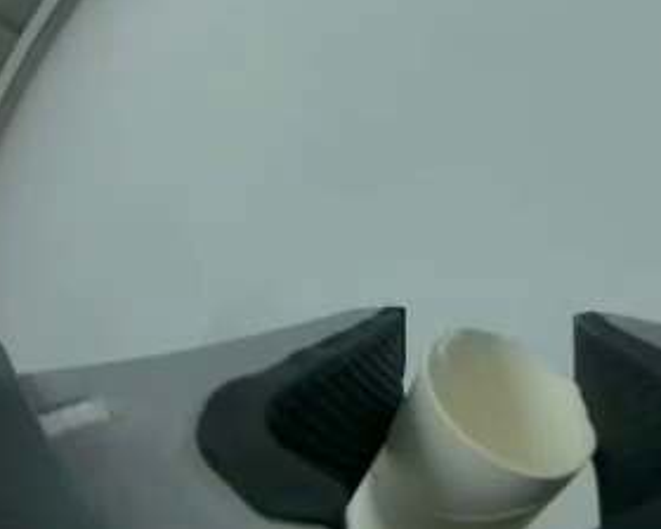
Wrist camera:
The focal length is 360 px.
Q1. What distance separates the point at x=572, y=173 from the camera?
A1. Approx. 24.7 cm

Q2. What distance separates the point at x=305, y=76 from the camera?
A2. Approx. 38.3 cm

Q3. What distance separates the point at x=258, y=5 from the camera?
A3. Approx. 43.4 cm

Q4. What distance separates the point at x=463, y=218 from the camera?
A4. Approx. 29.5 cm

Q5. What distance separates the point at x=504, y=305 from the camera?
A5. Approx. 27.9 cm

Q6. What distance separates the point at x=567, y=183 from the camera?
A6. Approx. 24.9 cm

